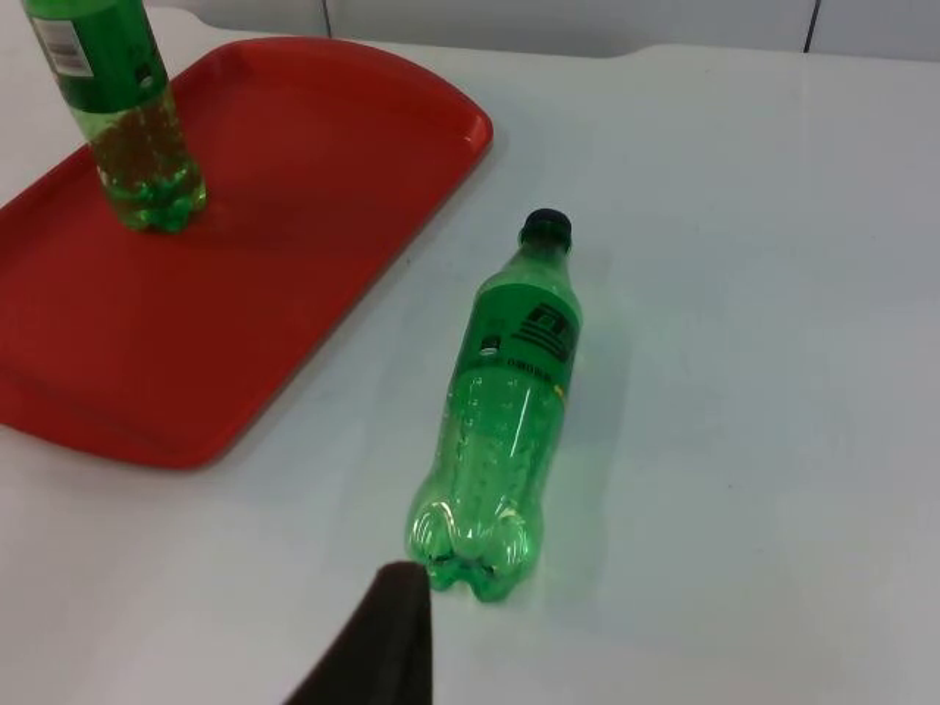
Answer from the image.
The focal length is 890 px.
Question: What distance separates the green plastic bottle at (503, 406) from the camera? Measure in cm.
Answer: 42.6

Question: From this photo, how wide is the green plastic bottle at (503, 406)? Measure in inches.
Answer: 2.4

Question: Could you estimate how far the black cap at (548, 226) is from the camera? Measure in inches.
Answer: 20.9

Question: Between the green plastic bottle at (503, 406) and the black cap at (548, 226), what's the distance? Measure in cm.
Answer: 15.0

